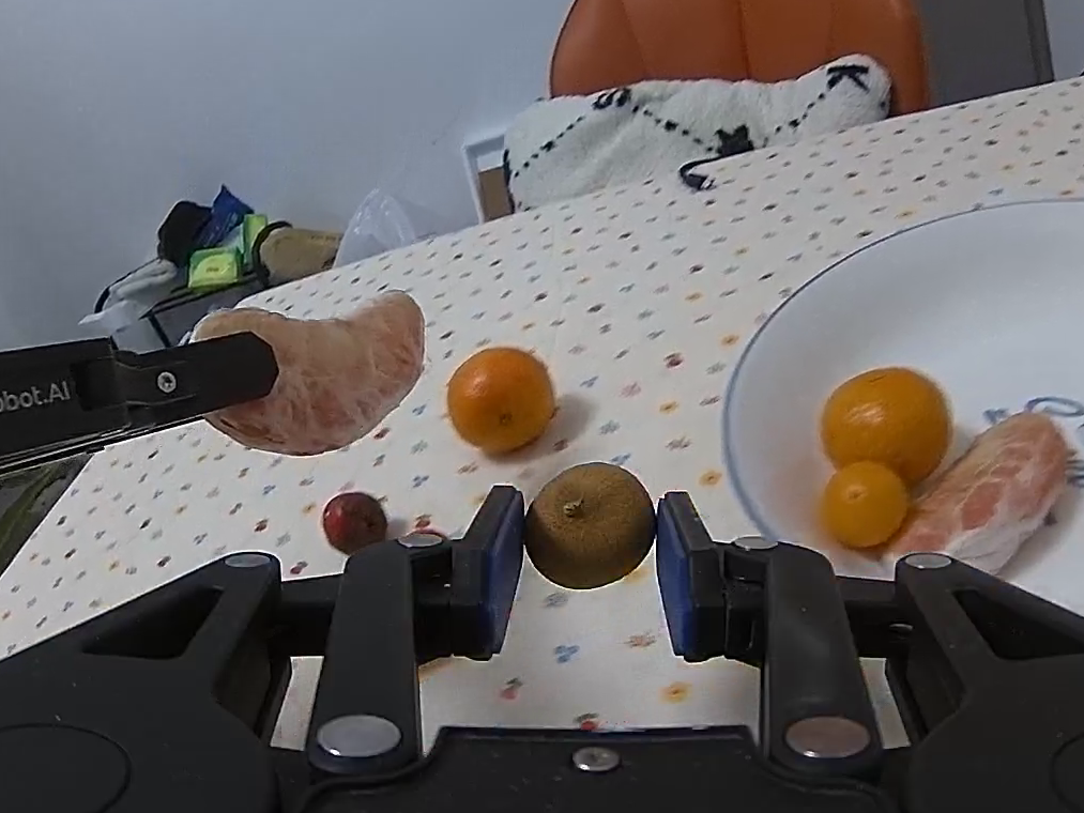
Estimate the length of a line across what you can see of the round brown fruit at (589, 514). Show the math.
Physical size ≈ 2.1 cm
Opposite edges: (589, 463), (589, 587)
Size in pixels = 587 - 463 = 124 px
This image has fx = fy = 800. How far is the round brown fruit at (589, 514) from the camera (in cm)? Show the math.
Distance from the camera = focal length × physical size / size in pixels = 800 × 2.1 / 124 = 13.5 cm
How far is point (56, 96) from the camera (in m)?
1.840
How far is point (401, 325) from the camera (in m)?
0.254
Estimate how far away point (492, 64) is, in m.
1.746
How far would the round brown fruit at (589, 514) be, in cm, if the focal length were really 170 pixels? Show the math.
Distance from the camera = focal length × physical size / size in pixels = 170 × 2.1 / 124 = 2.9 cm
